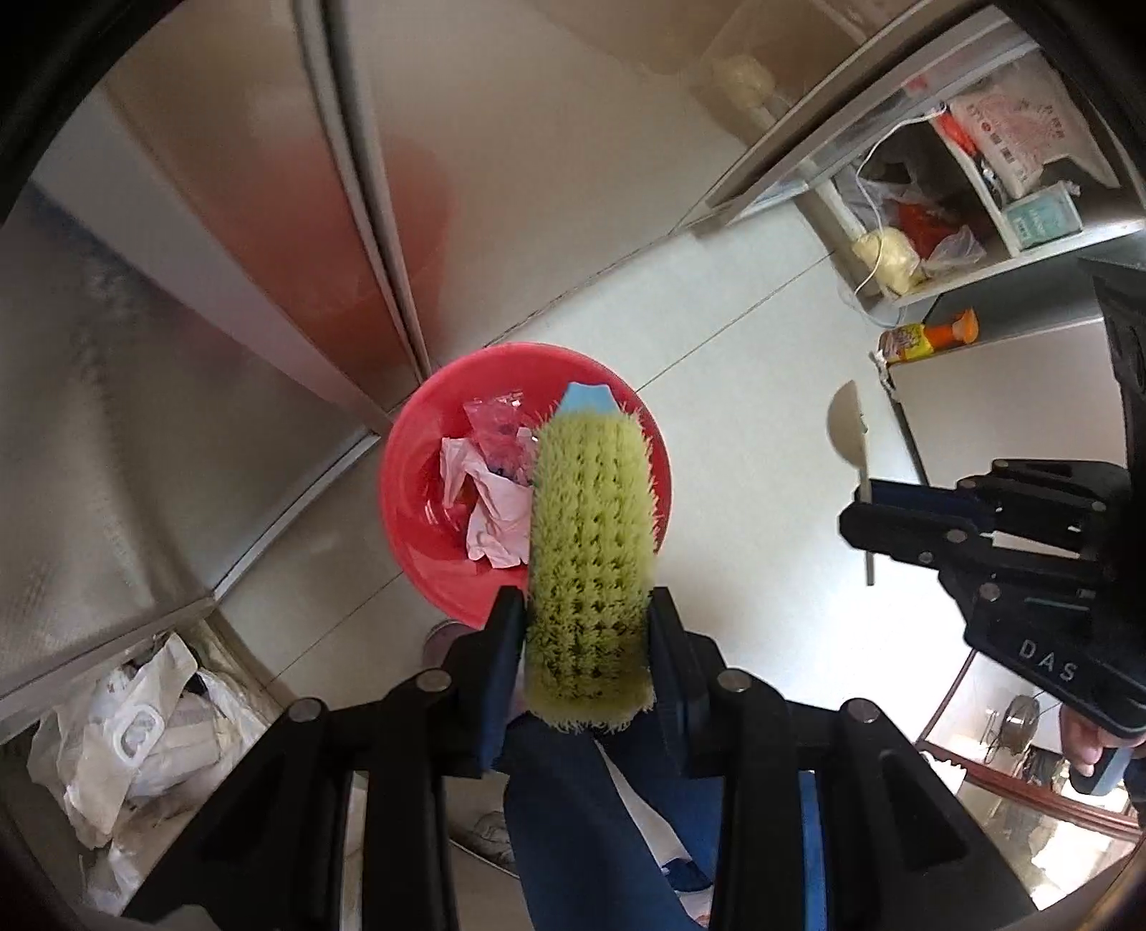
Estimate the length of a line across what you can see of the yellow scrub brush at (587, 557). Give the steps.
Physical span ≈ 2.9 cm
Opposite edges: (529, 556), (655, 559)
Span in the image = √((655 - 529)² + (559 - 556)²) = 126 px
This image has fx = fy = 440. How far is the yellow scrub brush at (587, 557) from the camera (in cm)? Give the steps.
Distance = focal length × physical span / span in the image = 440 × 2.9 / 126 = 10.1 cm
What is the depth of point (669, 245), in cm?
59.2
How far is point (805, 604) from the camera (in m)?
0.649
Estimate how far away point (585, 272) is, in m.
0.477
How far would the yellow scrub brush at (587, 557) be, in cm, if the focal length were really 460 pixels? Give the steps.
Distance = focal length × physical span / span in the image = 460 × 2.9 / 126 = 10.6 cm
